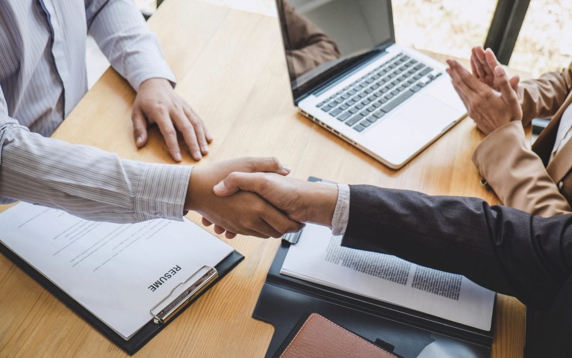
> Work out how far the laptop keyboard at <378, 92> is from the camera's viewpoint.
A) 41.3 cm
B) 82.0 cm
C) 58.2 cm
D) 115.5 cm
D) 115.5 cm
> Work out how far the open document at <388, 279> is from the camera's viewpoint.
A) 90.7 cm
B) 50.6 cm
A) 90.7 cm
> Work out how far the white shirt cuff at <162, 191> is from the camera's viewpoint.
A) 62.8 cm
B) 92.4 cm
B) 92.4 cm
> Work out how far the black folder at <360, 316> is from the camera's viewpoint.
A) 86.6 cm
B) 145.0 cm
A) 86.6 cm
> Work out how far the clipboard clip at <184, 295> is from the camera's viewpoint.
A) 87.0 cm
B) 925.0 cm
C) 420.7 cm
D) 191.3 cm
A) 87.0 cm
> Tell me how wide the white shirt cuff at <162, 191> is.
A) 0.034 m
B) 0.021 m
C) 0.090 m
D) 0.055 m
C) 0.090 m
